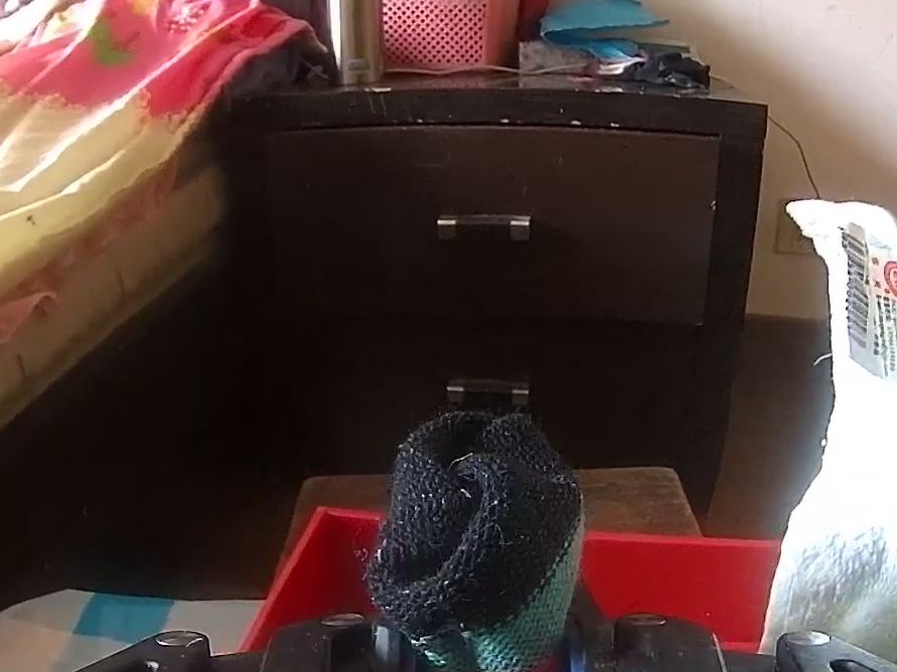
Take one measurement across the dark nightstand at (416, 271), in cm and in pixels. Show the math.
Real size ≈ 52.7 cm
Edges: (233, 255), (744, 302)
Apparent size = √((744 − 233)² + (302 − 255)²) = 513 px
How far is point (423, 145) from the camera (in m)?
0.673
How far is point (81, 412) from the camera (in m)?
0.503
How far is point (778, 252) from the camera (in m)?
1.070
